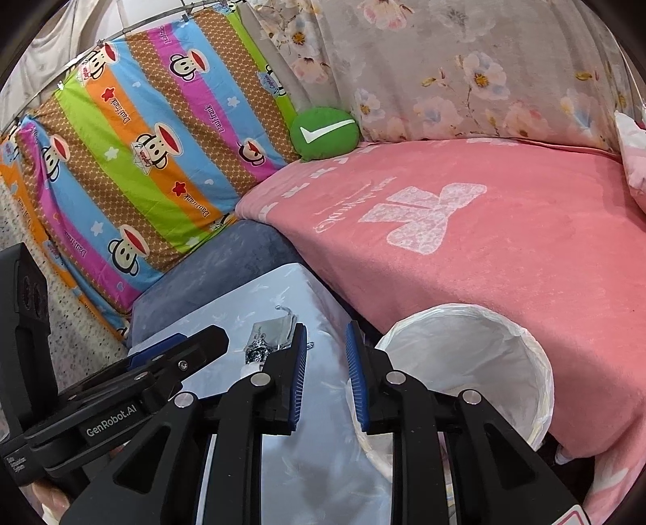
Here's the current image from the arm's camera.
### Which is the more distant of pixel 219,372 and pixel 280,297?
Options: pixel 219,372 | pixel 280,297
pixel 280,297

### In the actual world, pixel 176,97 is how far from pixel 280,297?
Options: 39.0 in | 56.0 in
39.0 in

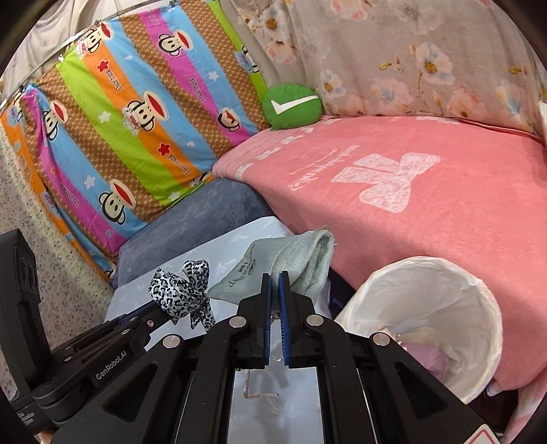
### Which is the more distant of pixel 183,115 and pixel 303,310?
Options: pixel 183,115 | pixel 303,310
pixel 183,115

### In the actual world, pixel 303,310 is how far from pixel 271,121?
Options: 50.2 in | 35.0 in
50.2 in

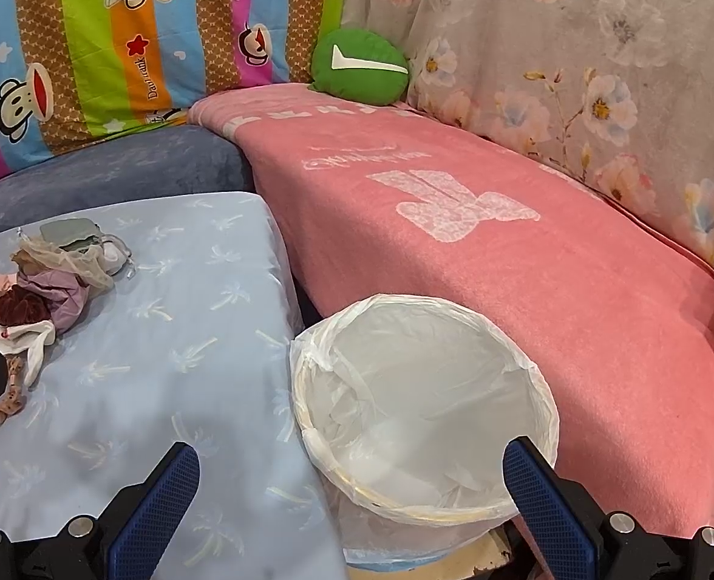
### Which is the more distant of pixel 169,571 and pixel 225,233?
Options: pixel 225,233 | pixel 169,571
pixel 225,233

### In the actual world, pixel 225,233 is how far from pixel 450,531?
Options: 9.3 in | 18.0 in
18.0 in

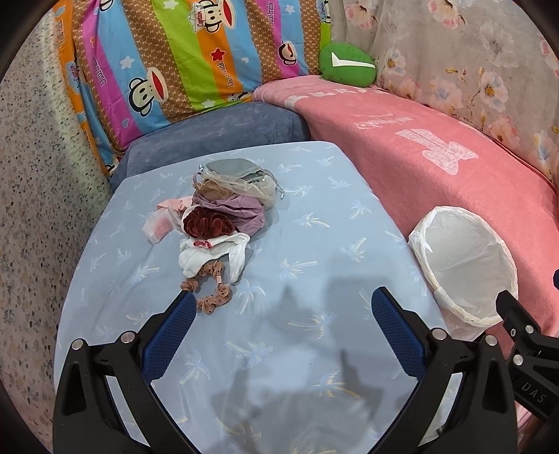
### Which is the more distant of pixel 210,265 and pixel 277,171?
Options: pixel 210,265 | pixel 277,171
pixel 277,171

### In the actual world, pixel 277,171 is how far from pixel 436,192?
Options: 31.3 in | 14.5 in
14.5 in

